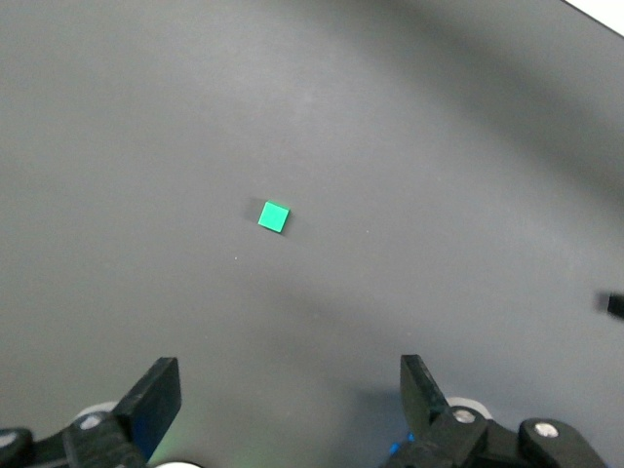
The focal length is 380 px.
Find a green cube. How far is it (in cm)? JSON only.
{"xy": [274, 214], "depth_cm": 57.8}
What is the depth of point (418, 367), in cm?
13.6
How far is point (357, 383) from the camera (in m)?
0.637
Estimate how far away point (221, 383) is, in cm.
63.6
